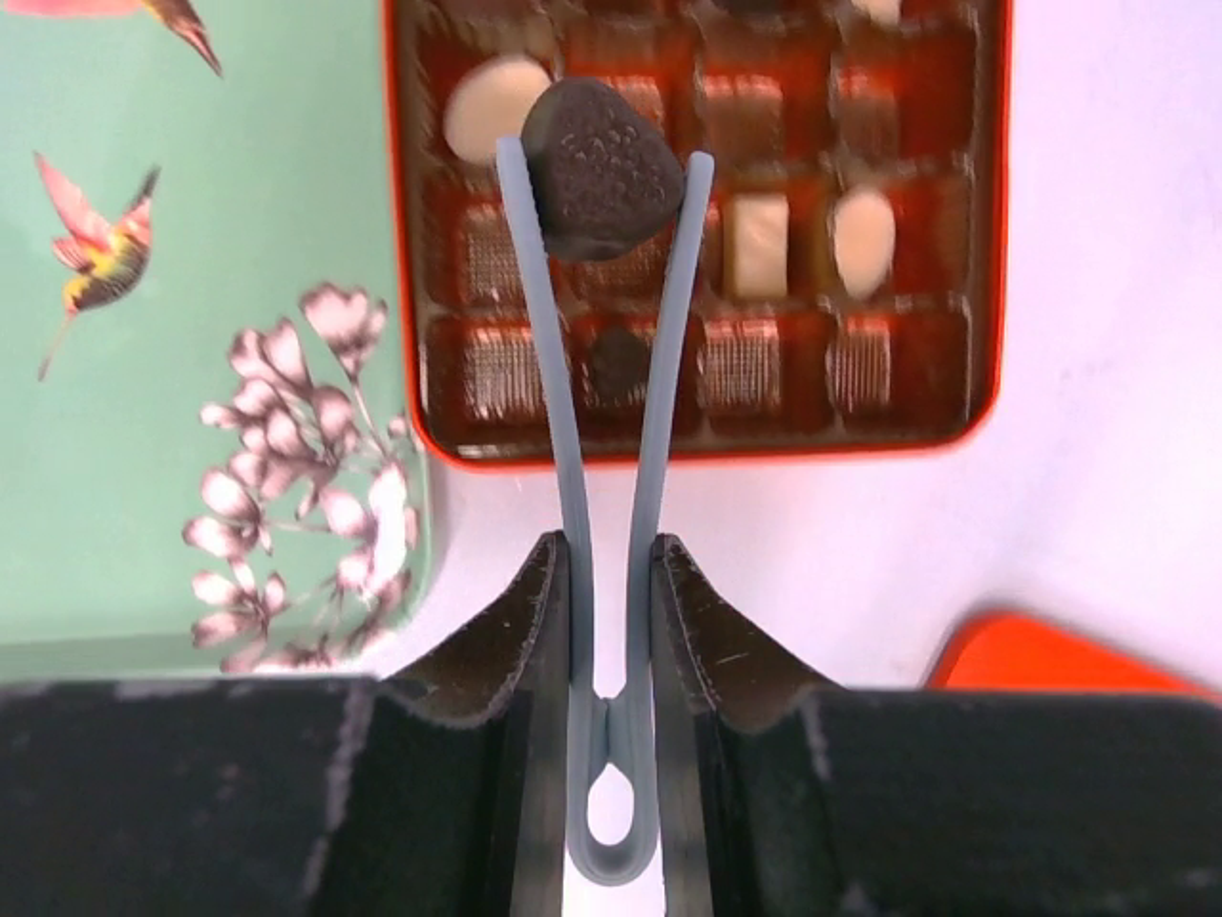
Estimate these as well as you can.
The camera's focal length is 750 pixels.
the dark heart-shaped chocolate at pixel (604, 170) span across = 25 millimetres
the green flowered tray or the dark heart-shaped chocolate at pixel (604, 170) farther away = The green flowered tray
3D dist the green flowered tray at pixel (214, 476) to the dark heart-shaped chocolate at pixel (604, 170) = 210 millimetres
